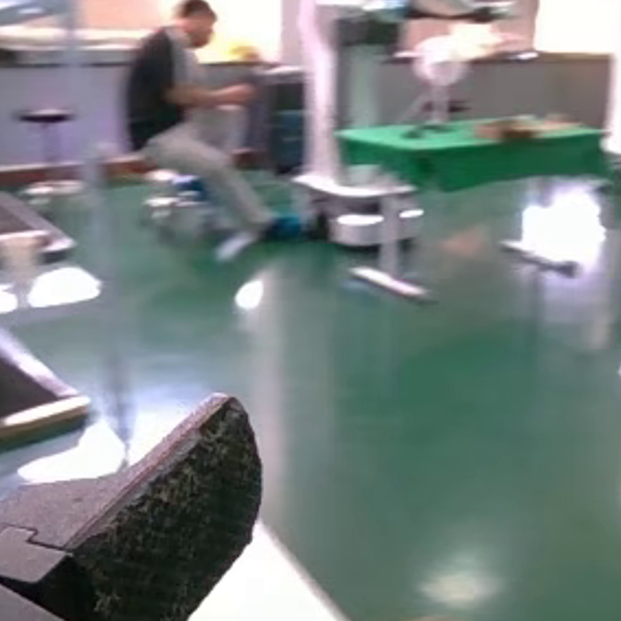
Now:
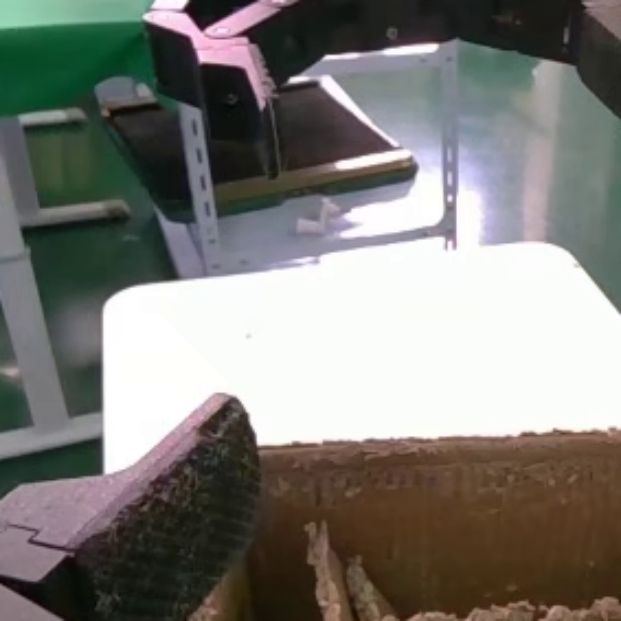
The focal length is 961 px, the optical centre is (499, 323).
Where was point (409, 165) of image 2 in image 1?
[81, 414]
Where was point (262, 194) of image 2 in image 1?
out of view
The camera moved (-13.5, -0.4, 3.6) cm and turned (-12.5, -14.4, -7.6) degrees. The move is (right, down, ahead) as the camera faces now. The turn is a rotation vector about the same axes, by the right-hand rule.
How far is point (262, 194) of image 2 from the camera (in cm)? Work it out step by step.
Same point in image 1: out of view, so can't triangulate
Depth: about 186.1 cm
